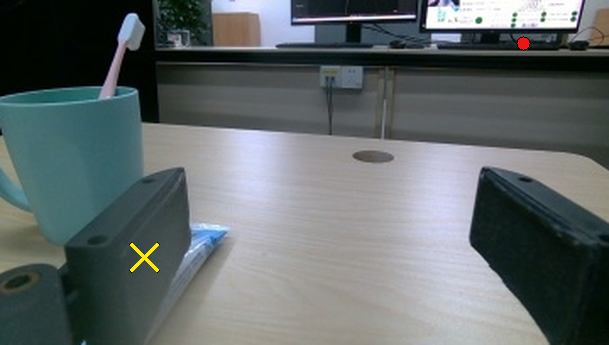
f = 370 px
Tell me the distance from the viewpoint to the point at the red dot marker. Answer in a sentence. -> I'd say 1432 millimeters.
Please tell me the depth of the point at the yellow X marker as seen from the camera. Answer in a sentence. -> I'd estimate 72 millimeters.
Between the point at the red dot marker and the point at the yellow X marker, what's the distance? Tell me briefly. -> Best guess: 1707 millimeters.
